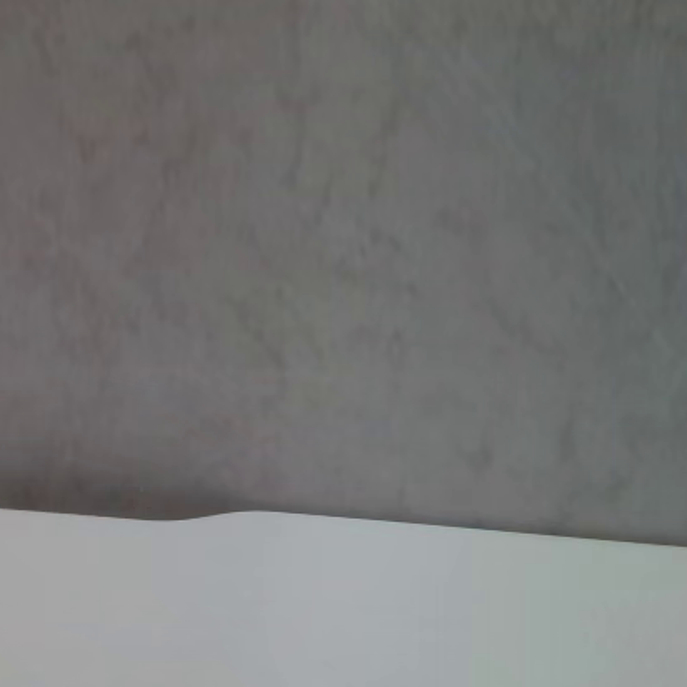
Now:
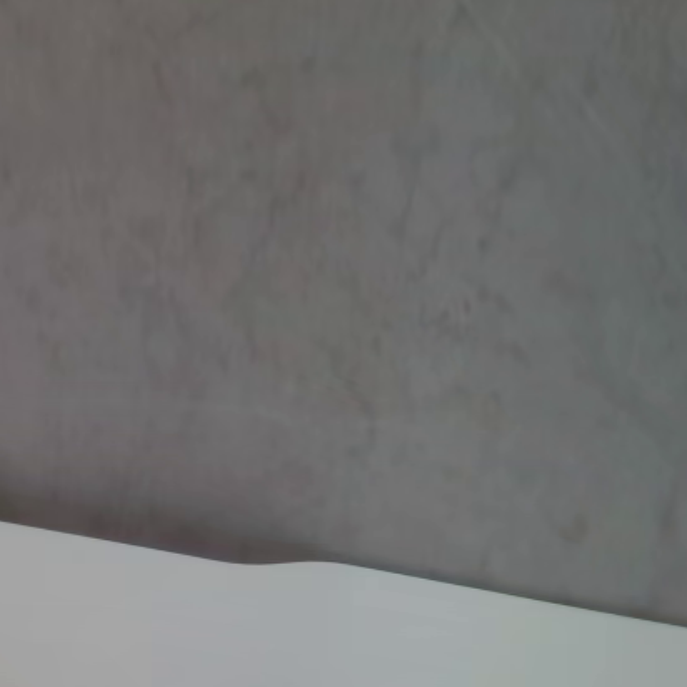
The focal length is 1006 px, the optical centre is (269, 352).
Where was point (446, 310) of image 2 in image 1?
[342, 256]
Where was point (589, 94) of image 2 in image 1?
[458, 35]
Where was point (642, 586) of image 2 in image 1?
[549, 502]
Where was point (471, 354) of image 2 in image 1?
[370, 296]
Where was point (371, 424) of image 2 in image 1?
[282, 373]
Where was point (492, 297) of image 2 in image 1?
[385, 240]
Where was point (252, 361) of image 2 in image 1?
[162, 322]
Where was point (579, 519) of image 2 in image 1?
[485, 444]
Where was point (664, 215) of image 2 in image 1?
[538, 147]
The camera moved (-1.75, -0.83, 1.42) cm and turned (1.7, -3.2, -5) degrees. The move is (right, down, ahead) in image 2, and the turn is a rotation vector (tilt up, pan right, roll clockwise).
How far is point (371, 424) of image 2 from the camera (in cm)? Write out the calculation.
Match in image 1: (282, 373)
Lens distortion: small
Without the rotation = (282, 373) rotated by (-1.7, 3.2, 5) degrees = (335, 406)
Disparity in x = 335 − 371 = -36 px
Pixels from centre = 335 − 269 = 66 px
Depth = (focal length × move right − pixels from centre × move ahead) ÷ disparity = (1006 × (-1.75) − 66 × 1.42) ÷ (-36) = (-1760.5 − 93.72) ÷ (-36) = -1854.22 ÷ (-36) = 51.5 cm
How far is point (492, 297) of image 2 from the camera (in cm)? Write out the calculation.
Match in image 1: (385, 240)
Lens distortion: small
Without the rotation = (385, 240) rotated by (-1.7, 3.2, 5) degrees = (450, 282)
Disparity in x = 450 − 492 = -42 px
Pixels from centre = 450 − 269 = 181 px
Depth = (focal length × move right − pixels from centre × move ahead) ÷ disparity = (1006 × (-1.75) − 181 × 1.42) ÷ (-42) = (-1760.5 − 257.02) ÷ (-42) = -2017.52 ÷ (-42) = 48.0 cm
